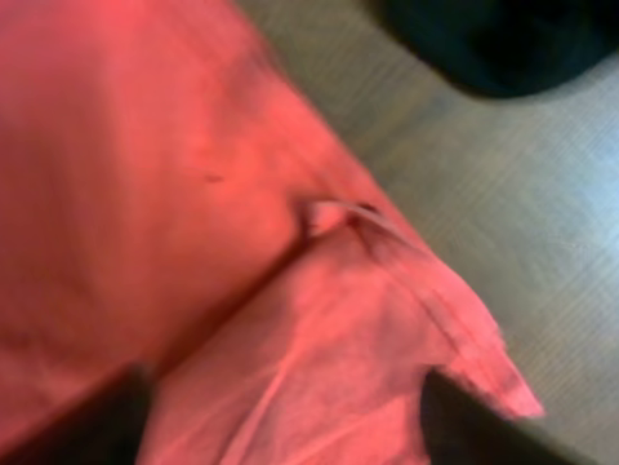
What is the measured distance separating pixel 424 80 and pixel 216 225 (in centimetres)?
9.3

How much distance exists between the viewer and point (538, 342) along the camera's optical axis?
6.12 inches

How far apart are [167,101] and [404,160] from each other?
93 mm

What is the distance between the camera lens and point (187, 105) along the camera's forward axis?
15.8cm

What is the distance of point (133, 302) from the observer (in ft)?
0.572

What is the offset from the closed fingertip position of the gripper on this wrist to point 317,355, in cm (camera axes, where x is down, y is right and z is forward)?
(1.1, 0.9, 6.0)

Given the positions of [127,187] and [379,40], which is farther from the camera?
[127,187]

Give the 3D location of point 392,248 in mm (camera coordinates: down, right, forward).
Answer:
(6, 29, 149)

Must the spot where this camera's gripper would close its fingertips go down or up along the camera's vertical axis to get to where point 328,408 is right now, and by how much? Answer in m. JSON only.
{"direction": "down", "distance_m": 0.030}

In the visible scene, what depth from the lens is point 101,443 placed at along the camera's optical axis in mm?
64

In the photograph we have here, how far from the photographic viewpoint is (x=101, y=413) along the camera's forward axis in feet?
0.215

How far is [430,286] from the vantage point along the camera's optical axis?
150 mm

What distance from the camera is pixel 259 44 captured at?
15.1 centimetres

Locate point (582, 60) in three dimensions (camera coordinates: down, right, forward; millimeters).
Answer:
(-50, 79, 126)

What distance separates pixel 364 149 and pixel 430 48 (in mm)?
39

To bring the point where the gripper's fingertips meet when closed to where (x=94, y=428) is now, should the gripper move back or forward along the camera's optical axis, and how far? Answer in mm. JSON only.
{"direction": "back", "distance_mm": 33}

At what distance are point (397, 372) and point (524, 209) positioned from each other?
72 mm

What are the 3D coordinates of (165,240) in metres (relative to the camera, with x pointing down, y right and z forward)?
(0.003, -0.059, 0.168)

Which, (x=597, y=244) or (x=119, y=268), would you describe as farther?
(x=119, y=268)

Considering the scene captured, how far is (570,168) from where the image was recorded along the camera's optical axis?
0.145 m

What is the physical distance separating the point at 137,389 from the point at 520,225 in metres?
0.132

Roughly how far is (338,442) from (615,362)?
0.102 metres

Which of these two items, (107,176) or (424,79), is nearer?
(424,79)

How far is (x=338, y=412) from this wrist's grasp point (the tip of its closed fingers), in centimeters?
7.0

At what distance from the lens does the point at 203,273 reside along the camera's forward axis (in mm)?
167
